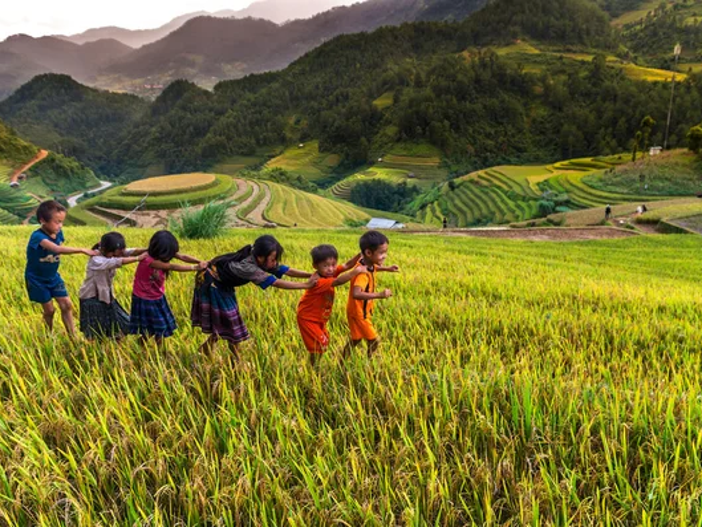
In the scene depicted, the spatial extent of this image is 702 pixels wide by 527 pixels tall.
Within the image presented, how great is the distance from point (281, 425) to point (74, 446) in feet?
3.27

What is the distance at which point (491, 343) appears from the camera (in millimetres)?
3472

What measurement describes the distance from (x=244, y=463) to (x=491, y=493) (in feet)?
3.49

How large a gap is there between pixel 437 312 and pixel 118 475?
10.6ft

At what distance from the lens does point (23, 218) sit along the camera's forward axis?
7782cm

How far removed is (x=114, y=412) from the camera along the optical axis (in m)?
2.13

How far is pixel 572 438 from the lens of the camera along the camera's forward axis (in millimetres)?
1928

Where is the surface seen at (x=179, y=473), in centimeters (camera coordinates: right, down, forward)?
(-79, 96, 179)

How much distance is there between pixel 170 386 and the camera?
253 centimetres

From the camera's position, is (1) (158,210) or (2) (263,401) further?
(1) (158,210)

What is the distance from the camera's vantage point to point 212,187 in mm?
74590

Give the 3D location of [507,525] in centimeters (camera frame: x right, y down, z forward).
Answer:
(60, 100, 147)

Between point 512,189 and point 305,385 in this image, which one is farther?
point 512,189

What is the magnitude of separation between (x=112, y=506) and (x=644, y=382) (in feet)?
9.93

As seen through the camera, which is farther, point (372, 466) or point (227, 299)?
point (227, 299)

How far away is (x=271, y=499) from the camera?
1608 mm

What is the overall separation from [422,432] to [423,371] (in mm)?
630

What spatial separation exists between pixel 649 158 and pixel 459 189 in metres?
28.1

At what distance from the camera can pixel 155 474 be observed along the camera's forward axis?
169 centimetres

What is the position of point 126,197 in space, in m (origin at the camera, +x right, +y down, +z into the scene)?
(-41.85, -12.38, 73.03)

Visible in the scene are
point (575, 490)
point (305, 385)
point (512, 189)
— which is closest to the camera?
point (575, 490)

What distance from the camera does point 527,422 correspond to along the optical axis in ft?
6.65

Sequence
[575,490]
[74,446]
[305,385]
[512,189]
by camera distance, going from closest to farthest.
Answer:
[575,490]
[74,446]
[305,385]
[512,189]
